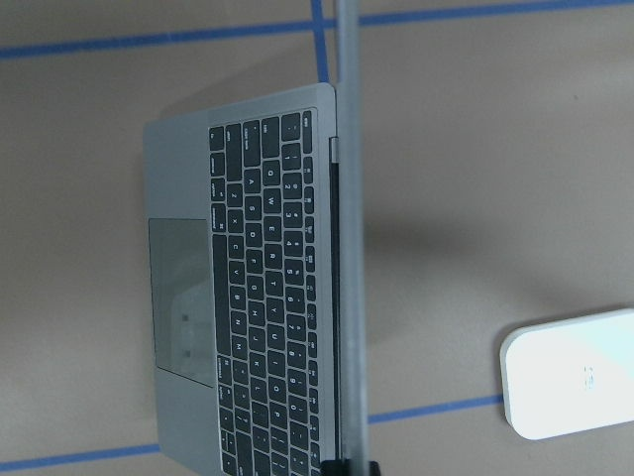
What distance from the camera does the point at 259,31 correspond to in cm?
42.7

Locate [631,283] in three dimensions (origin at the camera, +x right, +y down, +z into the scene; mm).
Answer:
(332, 45, 483)

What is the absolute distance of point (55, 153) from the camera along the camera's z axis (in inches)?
16.89

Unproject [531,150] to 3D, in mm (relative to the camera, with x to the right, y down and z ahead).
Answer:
(213, -89, 457)

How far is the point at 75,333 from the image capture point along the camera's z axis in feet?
1.482

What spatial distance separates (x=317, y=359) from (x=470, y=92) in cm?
31.4

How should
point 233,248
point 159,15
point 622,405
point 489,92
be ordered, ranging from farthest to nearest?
1. point 622,405
2. point 489,92
3. point 159,15
4. point 233,248

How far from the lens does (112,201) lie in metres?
0.438

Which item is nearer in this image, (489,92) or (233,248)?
(233,248)

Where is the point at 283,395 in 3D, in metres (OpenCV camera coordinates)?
(-0.021, 0.098, 0.292)

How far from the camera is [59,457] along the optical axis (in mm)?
467

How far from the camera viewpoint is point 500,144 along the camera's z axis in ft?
1.489

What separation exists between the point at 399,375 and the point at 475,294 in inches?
4.48

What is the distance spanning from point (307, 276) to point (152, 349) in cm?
26.0

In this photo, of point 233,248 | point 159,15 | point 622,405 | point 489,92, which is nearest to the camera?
point 233,248

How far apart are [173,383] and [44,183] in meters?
0.224

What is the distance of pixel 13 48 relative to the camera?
41.5 cm

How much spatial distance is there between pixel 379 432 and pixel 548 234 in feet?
0.882

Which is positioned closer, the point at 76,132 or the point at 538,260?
the point at 76,132

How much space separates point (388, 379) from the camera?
0.475 metres

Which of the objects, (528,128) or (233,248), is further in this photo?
(528,128)

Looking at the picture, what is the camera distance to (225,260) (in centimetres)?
33.2
